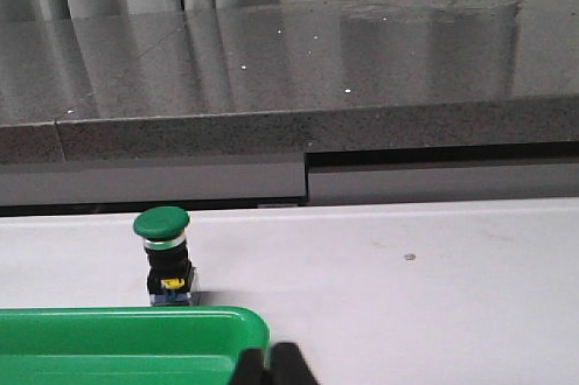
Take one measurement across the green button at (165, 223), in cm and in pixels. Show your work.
Actual size ≈ 3.6 cm
Edges: (134, 223), (188, 223)
Apparent size = 188 − 134 = 54 px
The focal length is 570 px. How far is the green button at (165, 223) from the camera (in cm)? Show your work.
Depth = focal length × actual size / apparent size = 570 × 3.6 / 54 = 38.0 cm
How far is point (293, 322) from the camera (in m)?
0.406
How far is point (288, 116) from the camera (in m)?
0.503
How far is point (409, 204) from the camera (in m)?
0.539
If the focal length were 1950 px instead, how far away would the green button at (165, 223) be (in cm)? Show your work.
Depth = focal length × actual size / apparent size = 1950 × 3.6 / 54 = 130.0 cm
